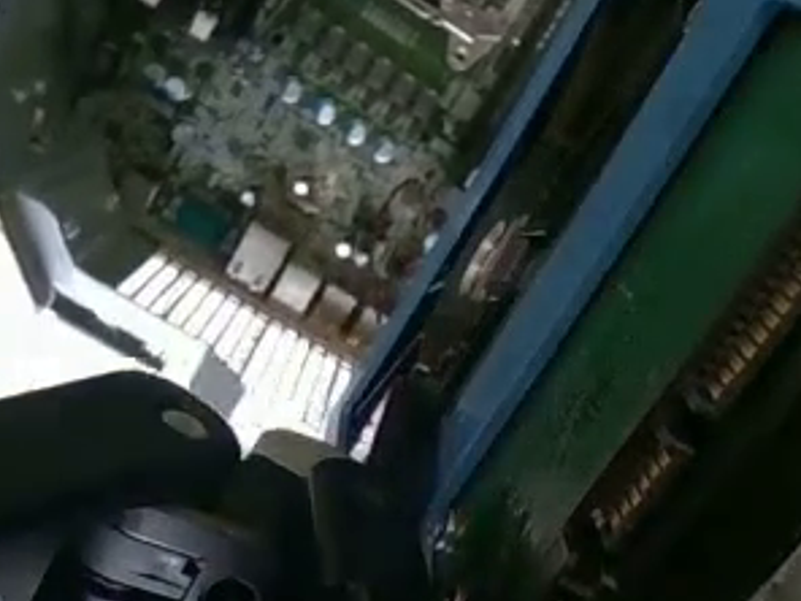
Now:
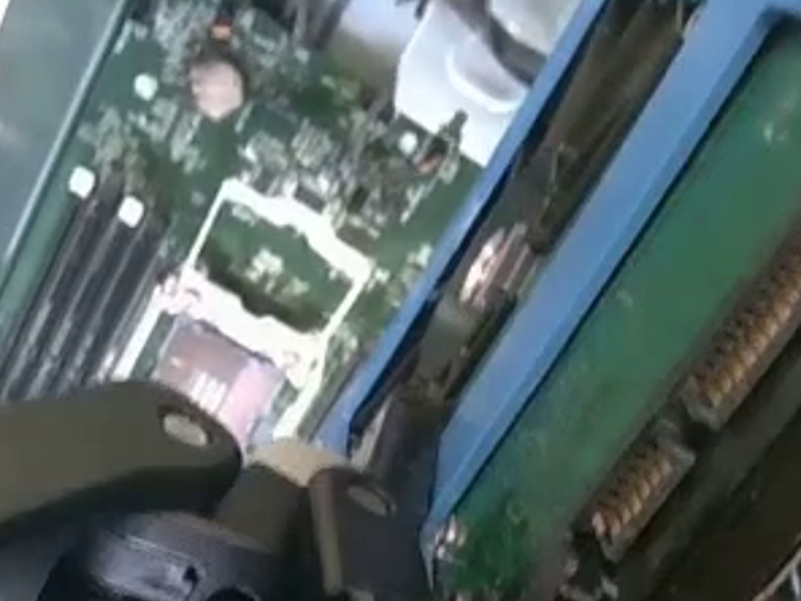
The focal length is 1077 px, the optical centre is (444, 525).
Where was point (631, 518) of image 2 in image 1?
moved
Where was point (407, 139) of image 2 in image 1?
out of view
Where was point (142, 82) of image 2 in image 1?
out of view
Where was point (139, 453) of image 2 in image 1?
on the gripper
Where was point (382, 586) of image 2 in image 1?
on the gripper
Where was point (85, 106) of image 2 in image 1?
out of view
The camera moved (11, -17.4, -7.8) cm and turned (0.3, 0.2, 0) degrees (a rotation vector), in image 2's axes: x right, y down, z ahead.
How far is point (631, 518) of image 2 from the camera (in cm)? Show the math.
In image 1: it moved, so can't triangulate
Depth by eye ≈ 10.5 cm
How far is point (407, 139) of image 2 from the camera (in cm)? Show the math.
In image 1: out of view, so can't triangulate
Depth by eye ≈ 42.4 cm
